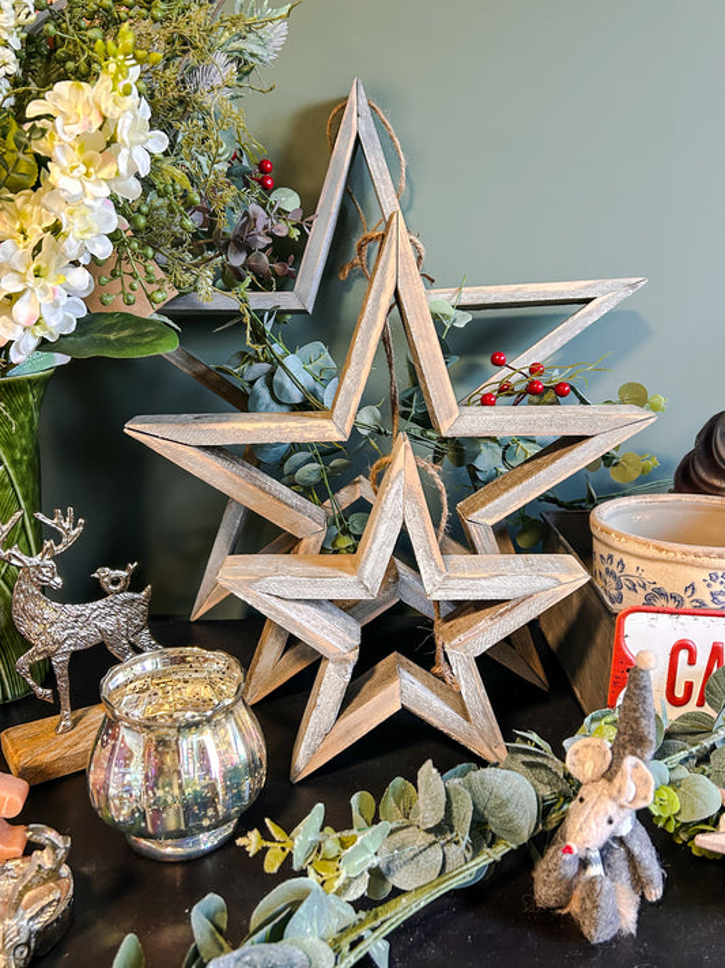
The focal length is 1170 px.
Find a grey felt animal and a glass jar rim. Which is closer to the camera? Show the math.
Grey felt animal: pixel (607, 824), depth ≈ 53.8 cm
Glass jar rim: pixel (167, 662), depth ≈ 64.5 cm
Comparison: 53.8 < 64.5
Closer: grey felt animal
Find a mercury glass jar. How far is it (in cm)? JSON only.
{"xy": [176, 752], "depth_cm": 57.9}
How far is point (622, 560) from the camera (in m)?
0.680
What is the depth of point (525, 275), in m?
0.824
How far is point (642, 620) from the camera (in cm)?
64.8
